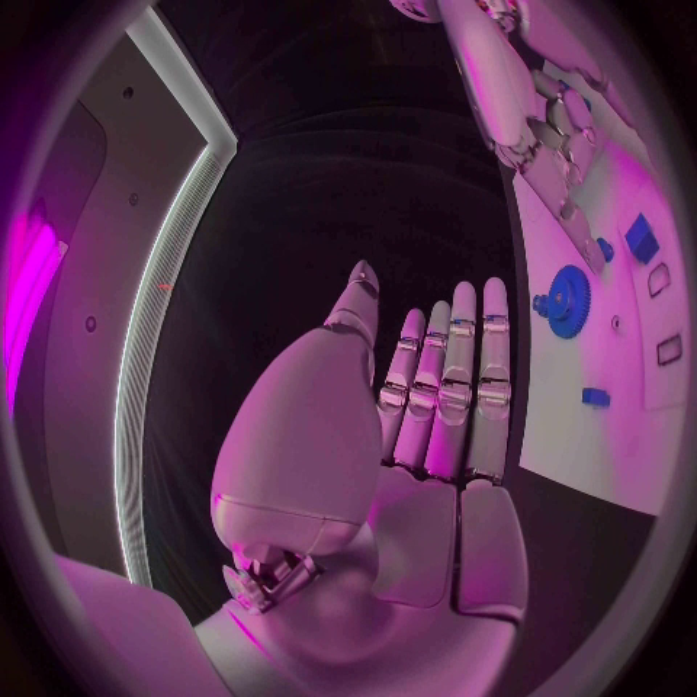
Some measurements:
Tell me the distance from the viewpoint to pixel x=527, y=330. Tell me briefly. Close to 0.201 m.
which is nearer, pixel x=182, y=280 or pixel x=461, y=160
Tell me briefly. Should be pixel x=461, y=160.
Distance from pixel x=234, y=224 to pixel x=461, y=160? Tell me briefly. The distance is about 1.022 m.
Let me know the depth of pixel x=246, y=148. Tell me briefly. The depth is 0.976 m.
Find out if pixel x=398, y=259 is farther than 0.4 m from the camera yes
